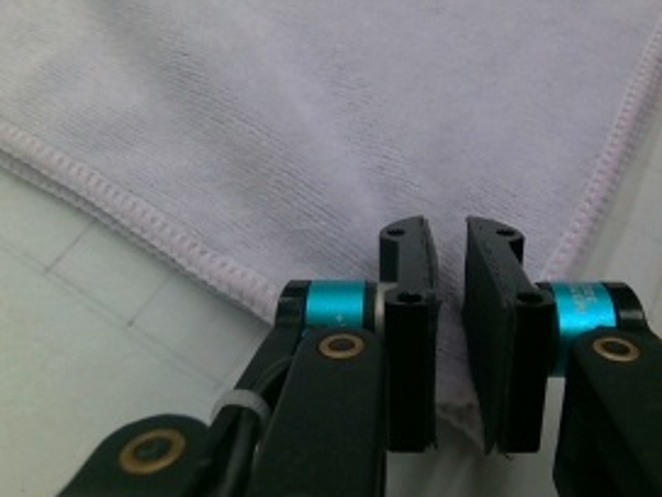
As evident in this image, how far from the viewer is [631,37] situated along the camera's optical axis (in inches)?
5.64

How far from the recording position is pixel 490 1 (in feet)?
0.502

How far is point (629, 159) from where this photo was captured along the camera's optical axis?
125mm

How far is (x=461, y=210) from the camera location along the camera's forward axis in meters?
0.122

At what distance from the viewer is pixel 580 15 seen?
0.487 feet

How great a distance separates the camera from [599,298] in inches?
2.94

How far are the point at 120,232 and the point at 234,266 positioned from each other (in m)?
0.028

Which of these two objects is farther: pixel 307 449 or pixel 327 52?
pixel 327 52

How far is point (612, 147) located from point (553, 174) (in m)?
0.019

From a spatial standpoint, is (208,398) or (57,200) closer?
(208,398)

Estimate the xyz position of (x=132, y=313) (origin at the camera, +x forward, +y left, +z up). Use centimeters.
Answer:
(11.7, 4.1, -1.3)

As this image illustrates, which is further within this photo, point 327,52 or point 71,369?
point 327,52

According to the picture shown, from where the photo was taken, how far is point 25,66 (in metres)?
0.151

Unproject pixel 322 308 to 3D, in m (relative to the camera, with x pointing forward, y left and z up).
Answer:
(0.081, 0.001, -0.009)

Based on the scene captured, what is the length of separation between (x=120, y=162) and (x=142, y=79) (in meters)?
0.027

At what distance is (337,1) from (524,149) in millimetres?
72

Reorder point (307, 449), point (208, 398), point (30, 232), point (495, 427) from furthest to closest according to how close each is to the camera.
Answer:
point (30, 232), point (208, 398), point (495, 427), point (307, 449)

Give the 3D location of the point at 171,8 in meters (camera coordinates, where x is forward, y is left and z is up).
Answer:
(0.158, 0.046, 0.070)

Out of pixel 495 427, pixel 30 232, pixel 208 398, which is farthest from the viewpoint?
pixel 30 232

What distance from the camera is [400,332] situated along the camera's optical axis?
7.5 centimetres

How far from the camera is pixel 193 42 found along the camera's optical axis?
151mm

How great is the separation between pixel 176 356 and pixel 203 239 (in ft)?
0.087
